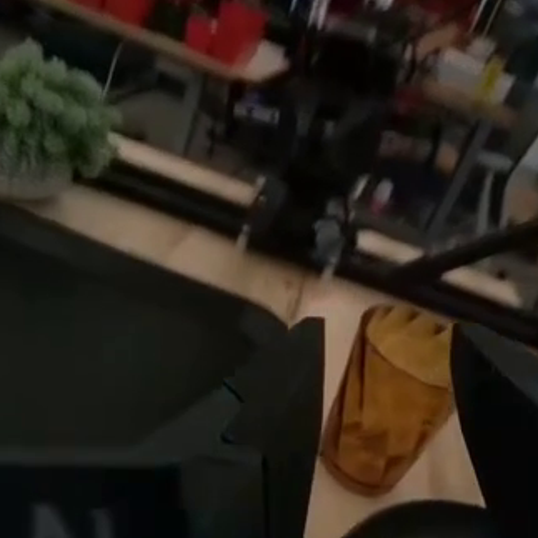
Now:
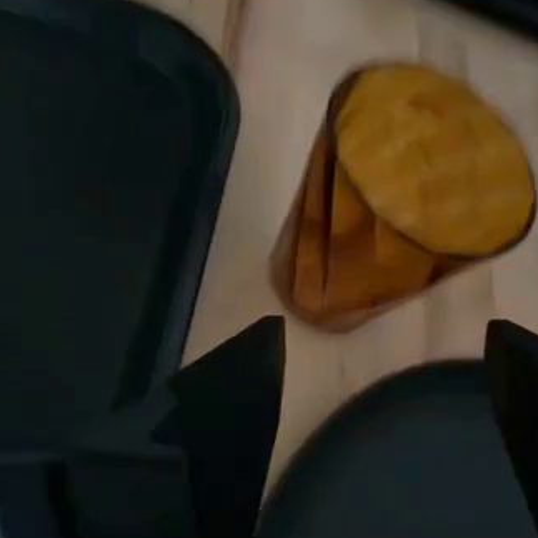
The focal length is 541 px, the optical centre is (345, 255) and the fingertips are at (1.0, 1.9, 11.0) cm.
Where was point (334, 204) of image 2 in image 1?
[368, 374]
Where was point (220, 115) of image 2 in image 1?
[284, 335]
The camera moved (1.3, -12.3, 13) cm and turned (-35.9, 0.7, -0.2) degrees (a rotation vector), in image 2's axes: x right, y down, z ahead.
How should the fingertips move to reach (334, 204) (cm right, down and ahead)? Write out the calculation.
Match in image 1: (368, 374)
Lens distortion: small
Corrected for the turn = (368, 374) rotated by (35.9, -0.7, 0.2) degrees = (363, 20)
Disparity in y = 20 - 204 = -184 px
Pixels from centre = 20 - 255 = -235 px
Depth = (focal length * move down - pixels from centre * move ahead) / disparity = (541 * (-12.3) - (-235) * 13) / (-184) = (-6654.3 - (-3055)) / (-184) = -3599.3 / (-184) = 19.6 cm
Right of the camera = (x - centre x) * depth / focal length = (334 - 345) * 19.6 / 541 = -0.4 cm
Down from the camera = (y - centre y) * depth / focal length = (204 - 255) * 19.6 / 541 = -1.8 cm
From the fingertips = (right, down, depth) - fingertips = (-0.4, -1.8, 19.6) - (1.0, 1.9, 11.0) = (-1.4, -3.7, 8.6) cm
Between the fingers? no
